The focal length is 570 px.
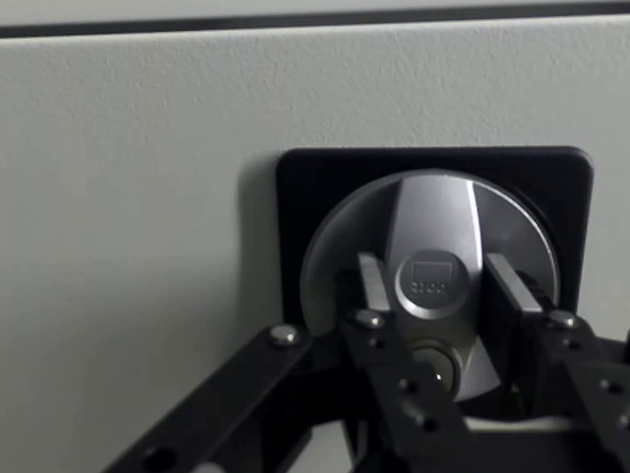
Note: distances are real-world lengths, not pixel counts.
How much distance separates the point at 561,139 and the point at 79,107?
15.4 centimetres

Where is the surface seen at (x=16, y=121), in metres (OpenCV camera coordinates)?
(-0.100, -0.039, 0.191)

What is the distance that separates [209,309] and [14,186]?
80mm

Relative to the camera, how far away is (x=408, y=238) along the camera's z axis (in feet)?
0.538

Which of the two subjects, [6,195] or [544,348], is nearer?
[544,348]

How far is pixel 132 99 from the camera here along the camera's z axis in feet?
0.609

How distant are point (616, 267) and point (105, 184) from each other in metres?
0.169

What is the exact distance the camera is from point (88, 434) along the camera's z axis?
221mm

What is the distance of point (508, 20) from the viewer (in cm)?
16.7

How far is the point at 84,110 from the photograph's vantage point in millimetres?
188

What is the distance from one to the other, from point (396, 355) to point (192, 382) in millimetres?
120

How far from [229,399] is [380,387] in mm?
26

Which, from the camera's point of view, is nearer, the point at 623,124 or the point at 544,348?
the point at 544,348

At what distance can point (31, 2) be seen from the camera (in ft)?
0.644

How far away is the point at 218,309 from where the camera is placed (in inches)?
7.88

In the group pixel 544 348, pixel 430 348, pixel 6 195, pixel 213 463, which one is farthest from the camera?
pixel 6 195

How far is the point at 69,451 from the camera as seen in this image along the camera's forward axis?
0.223 m

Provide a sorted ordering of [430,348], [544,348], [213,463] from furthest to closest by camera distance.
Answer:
[430,348]
[544,348]
[213,463]

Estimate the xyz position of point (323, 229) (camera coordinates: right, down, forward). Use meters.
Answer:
(0.003, -0.002, 0.174)

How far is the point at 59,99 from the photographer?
0.617 ft

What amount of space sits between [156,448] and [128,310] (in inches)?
4.85

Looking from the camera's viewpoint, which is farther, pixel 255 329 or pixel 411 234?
pixel 255 329

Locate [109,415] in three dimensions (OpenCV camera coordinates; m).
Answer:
(-0.077, 0.067, 0.218)
